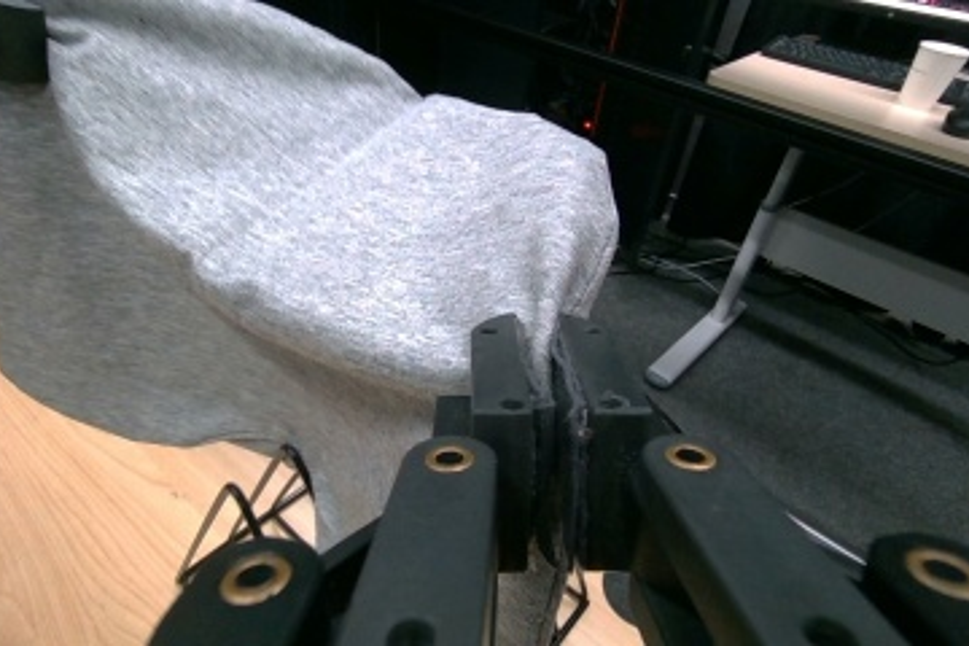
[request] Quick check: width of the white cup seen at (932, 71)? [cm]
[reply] It's about 6.7 cm across.
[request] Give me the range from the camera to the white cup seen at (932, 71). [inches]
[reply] It's 37.8 in away.
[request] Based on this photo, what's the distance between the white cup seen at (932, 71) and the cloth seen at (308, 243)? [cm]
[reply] Estimated: 118.5 cm.
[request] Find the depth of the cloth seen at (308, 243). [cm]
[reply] Somewhere near 16.7 cm.
